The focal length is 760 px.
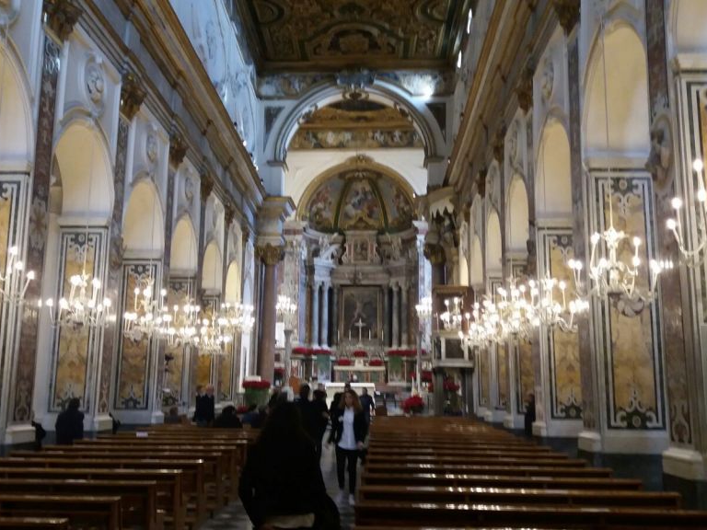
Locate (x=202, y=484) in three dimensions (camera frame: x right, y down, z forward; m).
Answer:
(-1.42, 2.07, 7.14)

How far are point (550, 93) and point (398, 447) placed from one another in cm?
575

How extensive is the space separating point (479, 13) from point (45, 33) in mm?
12424

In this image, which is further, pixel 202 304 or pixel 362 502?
pixel 202 304

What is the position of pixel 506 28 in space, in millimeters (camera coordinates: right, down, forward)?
(2780, -4307, 13958)

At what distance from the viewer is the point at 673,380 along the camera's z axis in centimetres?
689

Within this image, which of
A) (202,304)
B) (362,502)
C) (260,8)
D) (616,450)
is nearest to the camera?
(362,502)

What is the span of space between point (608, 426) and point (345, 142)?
24.4 m

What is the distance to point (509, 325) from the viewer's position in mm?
13519

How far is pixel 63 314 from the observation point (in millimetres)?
11613

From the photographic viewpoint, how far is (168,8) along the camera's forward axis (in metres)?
13.8

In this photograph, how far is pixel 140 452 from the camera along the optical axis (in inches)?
297

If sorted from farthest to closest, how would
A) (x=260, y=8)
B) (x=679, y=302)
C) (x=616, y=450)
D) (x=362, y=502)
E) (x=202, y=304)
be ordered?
(x=260, y=8)
(x=202, y=304)
(x=616, y=450)
(x=679, y=302)
(x=362, y=502)

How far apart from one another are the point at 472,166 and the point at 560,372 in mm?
9839

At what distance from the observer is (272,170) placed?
27145 millimetres

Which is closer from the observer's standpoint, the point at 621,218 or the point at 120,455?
the point at 120,455

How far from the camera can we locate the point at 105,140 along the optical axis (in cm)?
1184

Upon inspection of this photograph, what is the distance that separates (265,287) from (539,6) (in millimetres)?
18047

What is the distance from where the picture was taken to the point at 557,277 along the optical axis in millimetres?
11885

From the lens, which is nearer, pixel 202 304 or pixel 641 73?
pixel 641 73

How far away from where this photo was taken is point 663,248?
704 centimetres

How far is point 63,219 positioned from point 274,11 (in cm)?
1236

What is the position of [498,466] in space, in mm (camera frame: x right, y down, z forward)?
(1284, 1784, 6811)
